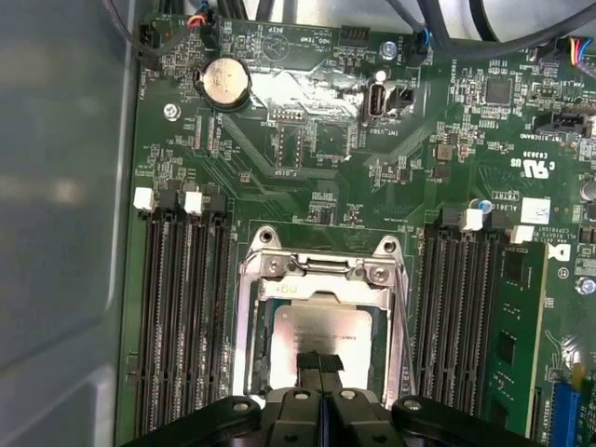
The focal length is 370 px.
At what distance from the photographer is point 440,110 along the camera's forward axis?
0.17m

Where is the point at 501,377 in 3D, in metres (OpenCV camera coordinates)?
(0.087, 0.064, 0.156)

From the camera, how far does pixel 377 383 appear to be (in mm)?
169

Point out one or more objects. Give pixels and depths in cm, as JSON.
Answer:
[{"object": "cpu", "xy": [320, 327], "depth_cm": 16.3}, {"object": "motherboard", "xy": [307, 148], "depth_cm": 16.8}]

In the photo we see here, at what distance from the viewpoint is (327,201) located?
6.66 inches

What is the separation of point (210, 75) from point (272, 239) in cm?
7.7

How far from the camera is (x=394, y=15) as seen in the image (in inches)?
7.09

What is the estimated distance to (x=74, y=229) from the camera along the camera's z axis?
0.437ft

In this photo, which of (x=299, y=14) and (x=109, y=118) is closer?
(x=109, y=118)

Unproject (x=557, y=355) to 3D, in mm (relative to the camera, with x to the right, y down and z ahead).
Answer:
(123, 60, 173)

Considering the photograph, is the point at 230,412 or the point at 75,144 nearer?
the point at 230,412

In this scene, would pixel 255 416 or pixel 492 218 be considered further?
pixel 492 218

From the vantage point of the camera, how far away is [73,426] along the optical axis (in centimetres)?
14.5

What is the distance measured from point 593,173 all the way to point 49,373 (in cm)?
24.0

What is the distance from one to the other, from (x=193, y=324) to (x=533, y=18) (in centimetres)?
22.3

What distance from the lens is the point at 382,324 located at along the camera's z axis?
16.8 cm

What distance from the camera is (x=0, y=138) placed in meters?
0.10

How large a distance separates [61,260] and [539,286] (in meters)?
0.17
